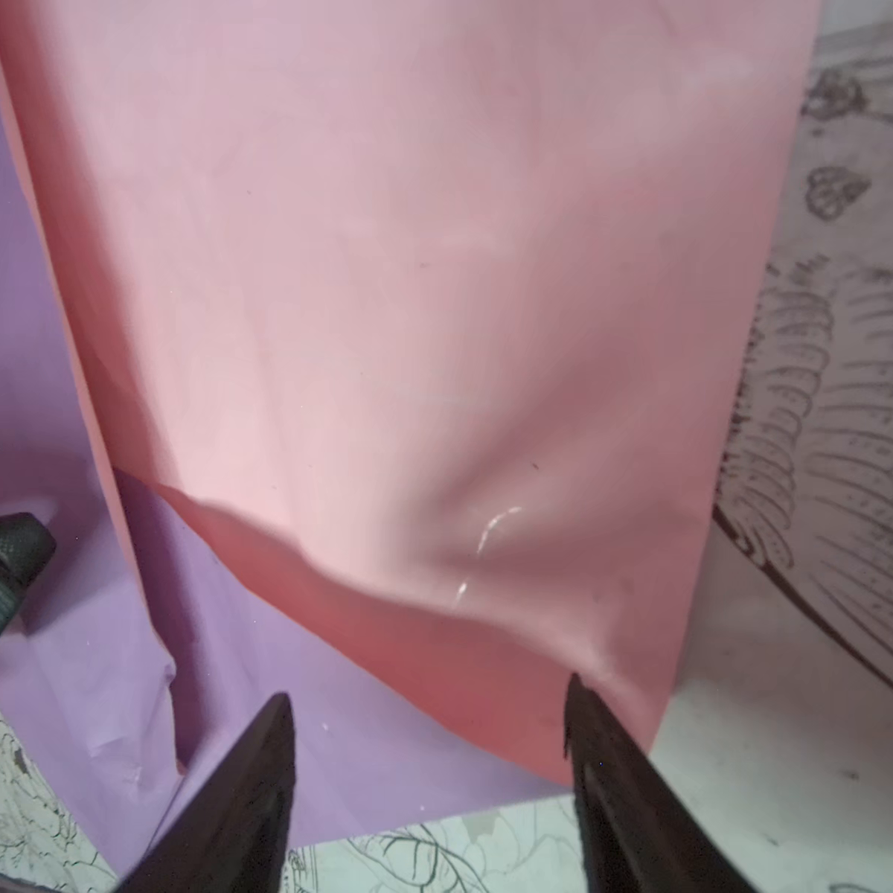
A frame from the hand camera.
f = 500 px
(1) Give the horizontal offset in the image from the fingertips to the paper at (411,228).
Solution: Estimate: 0.1 inches to the left.
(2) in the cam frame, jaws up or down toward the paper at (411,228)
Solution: In the picture, up.
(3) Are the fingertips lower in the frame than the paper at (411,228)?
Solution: Yes.
